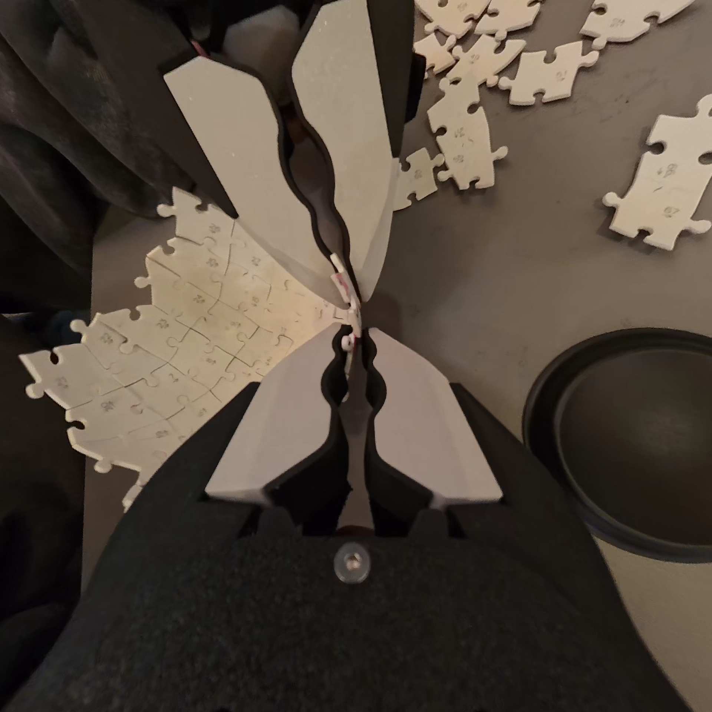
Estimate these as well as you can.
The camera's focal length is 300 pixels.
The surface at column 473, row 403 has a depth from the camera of 3.4in.
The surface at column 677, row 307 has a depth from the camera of 4.9in.
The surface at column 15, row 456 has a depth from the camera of 10.9in.
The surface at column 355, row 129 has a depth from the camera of 3.9in.
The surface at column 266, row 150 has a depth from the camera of 3.9in.
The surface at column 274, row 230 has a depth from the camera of 4.3in.
